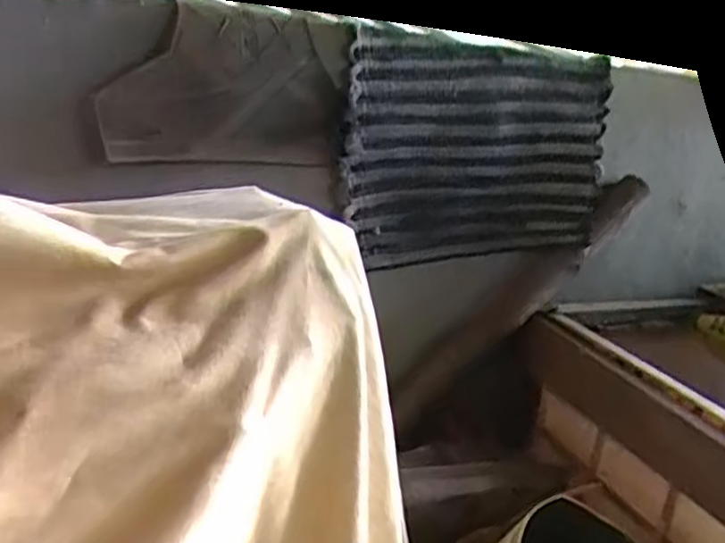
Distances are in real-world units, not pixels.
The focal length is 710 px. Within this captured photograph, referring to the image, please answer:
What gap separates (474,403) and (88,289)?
2.187 feet

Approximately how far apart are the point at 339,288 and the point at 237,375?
0.376ft

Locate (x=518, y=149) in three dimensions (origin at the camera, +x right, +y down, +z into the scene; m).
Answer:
(0.217, -0.169, 0.982)

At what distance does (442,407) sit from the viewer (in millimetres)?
1015

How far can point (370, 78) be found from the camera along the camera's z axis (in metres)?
0.858

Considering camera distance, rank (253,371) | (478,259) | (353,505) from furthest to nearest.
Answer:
(478,259) → (353,505) → (253,371)

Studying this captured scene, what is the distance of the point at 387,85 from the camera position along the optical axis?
890 mm

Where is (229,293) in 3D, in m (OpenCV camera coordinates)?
(-0.093, 0.015, 0.494)

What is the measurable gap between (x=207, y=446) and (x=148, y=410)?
4.4 centimetres

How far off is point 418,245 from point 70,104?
0.493 metres

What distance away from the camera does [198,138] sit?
2.826 feet

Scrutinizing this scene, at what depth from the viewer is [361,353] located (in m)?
0.550

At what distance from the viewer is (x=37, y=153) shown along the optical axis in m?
0.757

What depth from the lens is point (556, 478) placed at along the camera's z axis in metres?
0.824

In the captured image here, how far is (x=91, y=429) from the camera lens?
43.2 centimetres

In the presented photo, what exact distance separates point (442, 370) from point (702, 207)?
47.3cm

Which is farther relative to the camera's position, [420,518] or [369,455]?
[420,518]

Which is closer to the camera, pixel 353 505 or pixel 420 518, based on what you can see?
pixel 353 505

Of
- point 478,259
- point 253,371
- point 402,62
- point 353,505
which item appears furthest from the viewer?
point 478,259

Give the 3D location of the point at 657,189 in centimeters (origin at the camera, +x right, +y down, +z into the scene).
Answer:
(43.9, -12.2, 105.2)

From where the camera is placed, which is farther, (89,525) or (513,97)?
(513,97)

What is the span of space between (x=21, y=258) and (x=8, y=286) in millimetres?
20

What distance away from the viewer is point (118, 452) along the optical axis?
435mm
